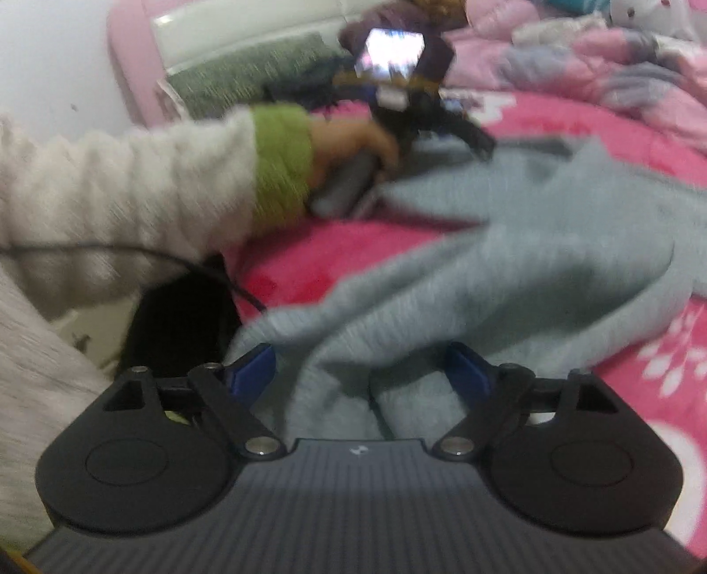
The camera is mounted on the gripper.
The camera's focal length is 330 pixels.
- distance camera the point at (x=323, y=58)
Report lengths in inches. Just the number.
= 28.0
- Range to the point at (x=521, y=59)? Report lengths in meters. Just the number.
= 0.496
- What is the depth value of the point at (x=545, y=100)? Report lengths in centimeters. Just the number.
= 50.5
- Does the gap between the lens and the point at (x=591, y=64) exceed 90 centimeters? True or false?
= False
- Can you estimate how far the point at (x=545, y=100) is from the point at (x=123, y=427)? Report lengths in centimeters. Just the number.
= 72.3
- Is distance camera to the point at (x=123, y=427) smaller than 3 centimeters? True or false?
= False
